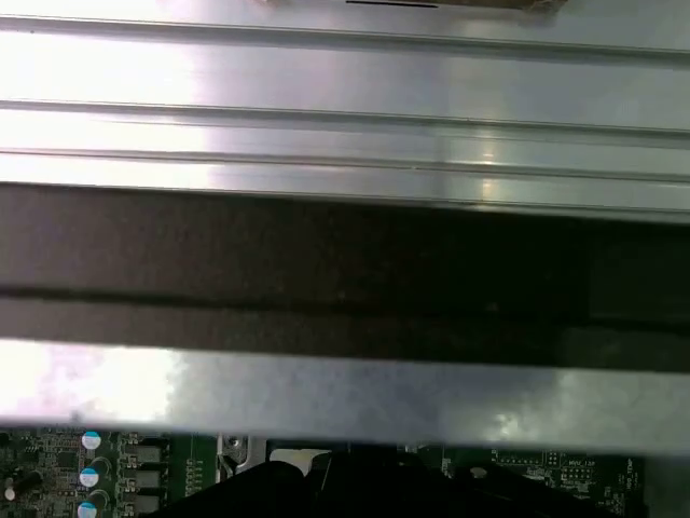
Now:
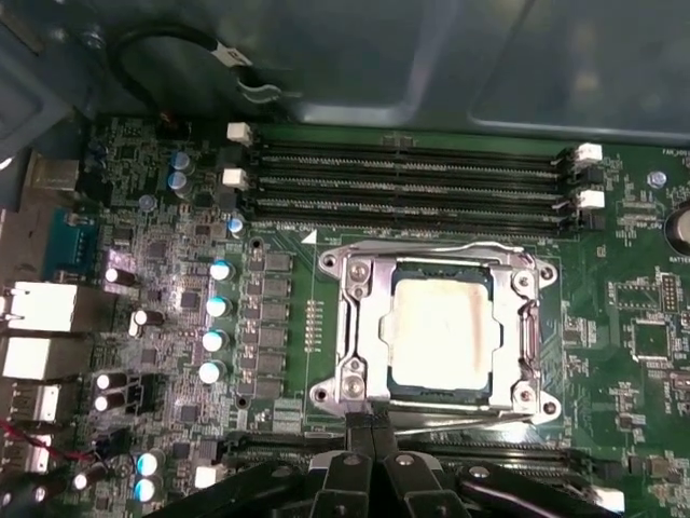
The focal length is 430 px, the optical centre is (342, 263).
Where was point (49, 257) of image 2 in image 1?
out of view
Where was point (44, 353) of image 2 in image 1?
out of view
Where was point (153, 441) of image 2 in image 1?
out of view
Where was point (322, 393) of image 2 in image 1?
out of view
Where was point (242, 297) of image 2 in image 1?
[120, 459]
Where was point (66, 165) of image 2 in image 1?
out of view
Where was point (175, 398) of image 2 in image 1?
out of view
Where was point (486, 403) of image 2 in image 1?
out of view
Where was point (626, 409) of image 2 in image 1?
out of view
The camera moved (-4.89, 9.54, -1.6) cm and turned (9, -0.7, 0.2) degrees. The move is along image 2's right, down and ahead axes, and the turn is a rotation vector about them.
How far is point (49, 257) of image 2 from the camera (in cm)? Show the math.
Match in image 1: out of view, so can't triangulate
Depth ≈ 17.0 cm
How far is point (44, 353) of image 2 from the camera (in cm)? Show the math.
Match in image 1: out of view, so can't triangulate
Depth ≈ 14.9 cm
